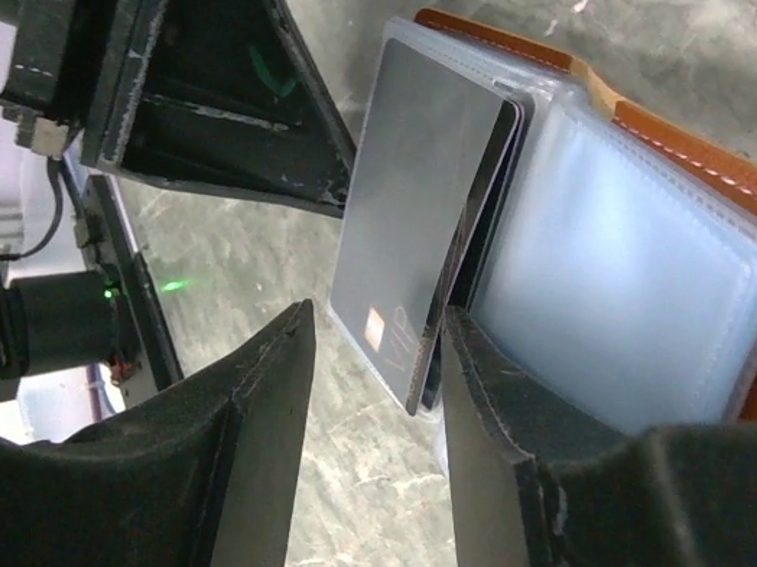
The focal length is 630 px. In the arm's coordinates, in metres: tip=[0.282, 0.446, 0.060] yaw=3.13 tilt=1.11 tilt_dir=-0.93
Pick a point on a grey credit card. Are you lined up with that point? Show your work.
Grey credit card: at (409, 214)
Where the gripper would land, going straight down: (415, 311)
Offset right in the image ~ -0.003 m
Offset up in the image ~ 0.024 m
Image right, in the arm's axes = (cos(yaw), sin(yaw)) = (cos(3.13), sin(3.13)) = (-1.000, 0.012)
Image up, in the arm's axes = (-sin(yaw), cos(yaw)) = (-0.012, -1.000)
Move = offset right * image right + offset up * image up = -0.003 * (-1.000, 0.012) + 0.024 * (-0.012, -1.000) = (0.003, -0.024) m
Target = tip + move = (0.282, 0.446) + (0.003, -0.024) = (0.285, 0.422) m
Distance to move = sqrt(0.003**2 + (-0.024)**2) = 0.024 m
Lined up (within 0.02 m)? 0.024 >= 0.02, so no
